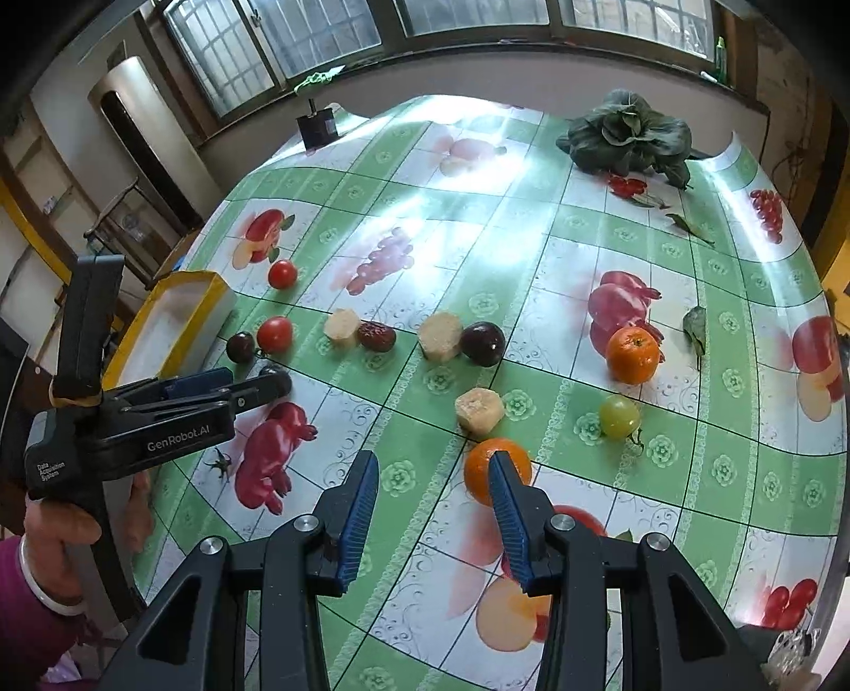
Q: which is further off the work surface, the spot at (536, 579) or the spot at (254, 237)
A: The spot at (536, 579)
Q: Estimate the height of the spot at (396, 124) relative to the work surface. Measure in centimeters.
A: 5.2 cm
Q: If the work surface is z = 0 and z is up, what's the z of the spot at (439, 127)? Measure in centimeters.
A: 3.6 cm
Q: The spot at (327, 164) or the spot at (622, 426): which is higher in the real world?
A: The spot at (327, 164)
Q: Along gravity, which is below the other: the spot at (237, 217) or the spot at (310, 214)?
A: The spot at (310, 214)
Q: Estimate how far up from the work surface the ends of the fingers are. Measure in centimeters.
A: 6.1 cm
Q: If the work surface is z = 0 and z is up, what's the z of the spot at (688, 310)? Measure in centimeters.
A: 0.0 cm
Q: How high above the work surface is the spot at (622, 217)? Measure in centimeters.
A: 0.0 cm
